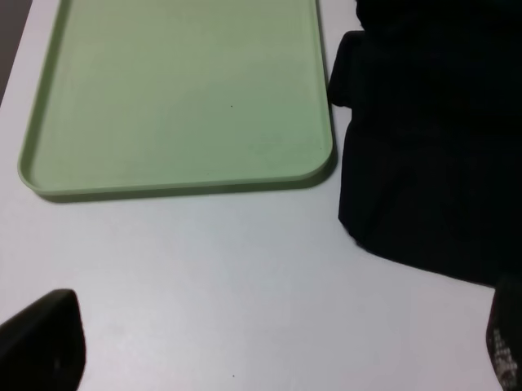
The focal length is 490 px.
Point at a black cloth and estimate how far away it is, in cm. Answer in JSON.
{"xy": [428, 81], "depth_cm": 42.3}
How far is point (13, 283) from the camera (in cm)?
38.8
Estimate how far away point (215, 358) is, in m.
0.348
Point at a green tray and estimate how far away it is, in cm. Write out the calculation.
Pixel: (164, 94)
Opposite edges: (35, 98), (325, 98)
Span in the image = 325 - 35 = 290 px
True span ≈ 27.3 cm
Depth = focal length * true span / span in the image = 490 * 27.3 / 290 = 46.1 cm
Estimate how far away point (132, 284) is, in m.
0.380
